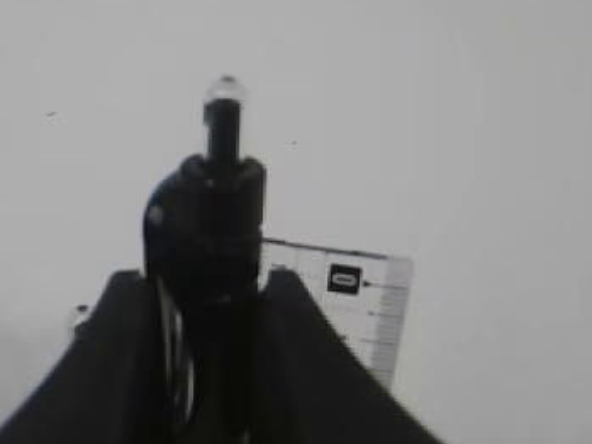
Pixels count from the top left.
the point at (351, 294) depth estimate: 13.5 cm
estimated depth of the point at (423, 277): 34.2 cm
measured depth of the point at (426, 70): 44.9 cm
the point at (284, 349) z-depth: 9.5 cm
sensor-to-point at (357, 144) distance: 39.7 cm
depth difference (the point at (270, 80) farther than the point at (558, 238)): 6.2 cm
